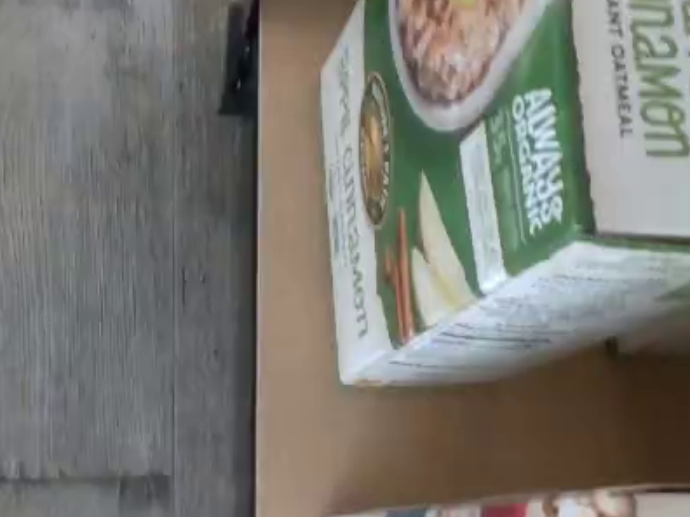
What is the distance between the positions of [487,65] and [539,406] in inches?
7.72

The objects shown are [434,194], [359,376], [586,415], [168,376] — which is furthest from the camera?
[168,376]

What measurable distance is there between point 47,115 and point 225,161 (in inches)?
3.34

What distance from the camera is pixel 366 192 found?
1.106ft

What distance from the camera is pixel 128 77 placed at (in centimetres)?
49.4

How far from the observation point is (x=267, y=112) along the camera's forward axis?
41.6 centimetres

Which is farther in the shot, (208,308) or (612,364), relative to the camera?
(208,308)

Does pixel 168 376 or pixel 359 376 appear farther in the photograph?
pixel 168 376

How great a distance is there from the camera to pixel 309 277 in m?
0.401

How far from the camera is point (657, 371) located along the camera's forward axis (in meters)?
0.419

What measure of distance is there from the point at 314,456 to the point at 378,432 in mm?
26

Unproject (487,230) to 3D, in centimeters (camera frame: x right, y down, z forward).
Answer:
(3.2, -0.6, 24.3)

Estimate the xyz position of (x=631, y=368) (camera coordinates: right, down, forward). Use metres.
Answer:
(0.111, 0.043, 0.417)

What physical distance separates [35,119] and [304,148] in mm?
144

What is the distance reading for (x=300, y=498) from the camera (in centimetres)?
37.9

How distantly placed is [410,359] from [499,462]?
0.287 feet

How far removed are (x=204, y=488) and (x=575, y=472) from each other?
0.155 metres

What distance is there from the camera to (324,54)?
0.427 m

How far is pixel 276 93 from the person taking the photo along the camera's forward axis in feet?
1.374

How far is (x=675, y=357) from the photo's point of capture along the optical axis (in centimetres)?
42.1

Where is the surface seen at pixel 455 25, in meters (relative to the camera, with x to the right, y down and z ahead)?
(0.027, -0.057, 0.260)

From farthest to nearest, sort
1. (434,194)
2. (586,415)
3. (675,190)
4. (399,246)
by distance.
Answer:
1. (586,415)
2. (399,246)
3. (434,194)
4. (675,190)

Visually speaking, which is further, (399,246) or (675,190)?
(399,246)
